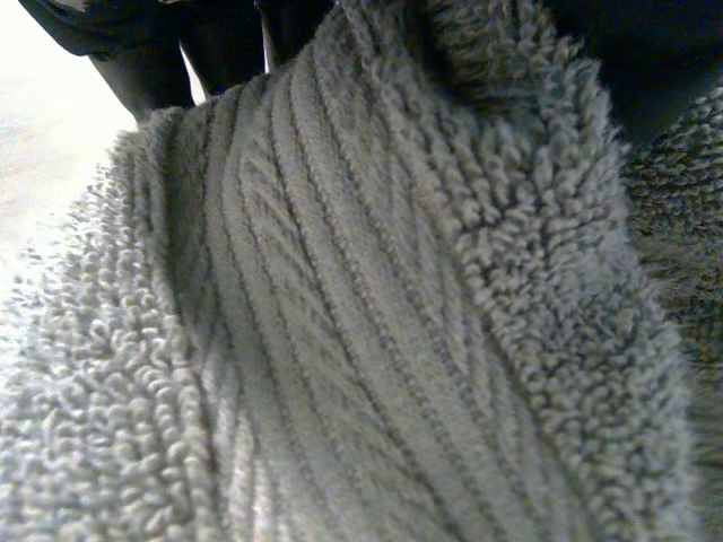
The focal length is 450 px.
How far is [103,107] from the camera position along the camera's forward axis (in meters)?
0.57

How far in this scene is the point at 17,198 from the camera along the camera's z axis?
21.35 inches

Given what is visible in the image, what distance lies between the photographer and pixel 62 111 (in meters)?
0.56

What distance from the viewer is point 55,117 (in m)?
0.56

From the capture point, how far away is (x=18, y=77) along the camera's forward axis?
551mm

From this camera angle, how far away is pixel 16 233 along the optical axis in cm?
54.1

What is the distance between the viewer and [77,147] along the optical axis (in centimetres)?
56.1

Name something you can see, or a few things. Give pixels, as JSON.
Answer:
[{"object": "towel", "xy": [338, 316]}]

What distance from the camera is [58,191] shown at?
1.813 feet
